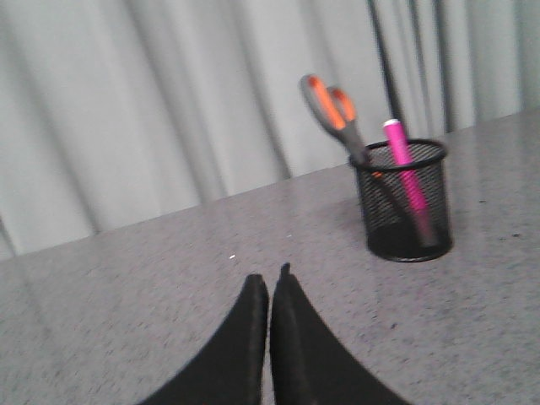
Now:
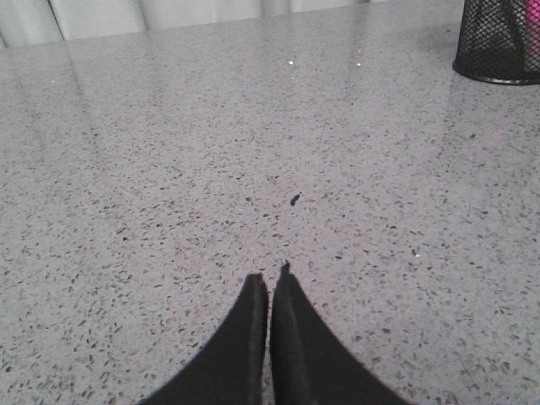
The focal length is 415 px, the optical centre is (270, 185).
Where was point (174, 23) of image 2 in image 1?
[121, 221]
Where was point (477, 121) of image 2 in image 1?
[394, 307]
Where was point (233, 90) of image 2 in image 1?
[183, 298]
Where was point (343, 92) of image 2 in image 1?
hidden
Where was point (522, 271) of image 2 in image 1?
out of view
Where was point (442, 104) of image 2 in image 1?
[364, 291]
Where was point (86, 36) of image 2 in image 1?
[36, 250]
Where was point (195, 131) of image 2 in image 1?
[151, 357]
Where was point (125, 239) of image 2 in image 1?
out of view
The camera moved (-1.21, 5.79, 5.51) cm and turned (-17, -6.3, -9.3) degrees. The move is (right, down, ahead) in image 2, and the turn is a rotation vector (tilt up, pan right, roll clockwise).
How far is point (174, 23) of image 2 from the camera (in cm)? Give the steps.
Match in image 1: (121, 221)
Lens distortion: small
With the camera's turn undone = (121, 221) rotated by (17, 6.3, 9.3) degrees = (174, 77)
Parallax in y = 77 - 23 = 54 px
Pixels from centre = 77 - 185 = -108 px
Depth = (focal length * move down - pixels from centre * move ahead) / parallax = (415 * 5.79 - (-108) * 5.51) / 54 = (2402.85 - (-595.08)) / 54 = 2997.93 / 54 = 55.5 cm
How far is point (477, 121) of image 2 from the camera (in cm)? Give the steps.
Match in image 1: (394, 307)
Lens distortion: small
With the camera's turn undone = (394, 307) rotated by (17, 6.3, 9.3) degrees = (427, 205)
Parallax in y = 205 - 121 = 84 px
Pixels from centre = 205 - 185 = 20 px
Depth = (focal length * move down - pixels from centre * move ahead) / parallax = (415 * 5.79 - 20 * 5.51) / 84 = (2402.85 - 110.2) / 84 = 2292.65 / 84 = 27.3 cm
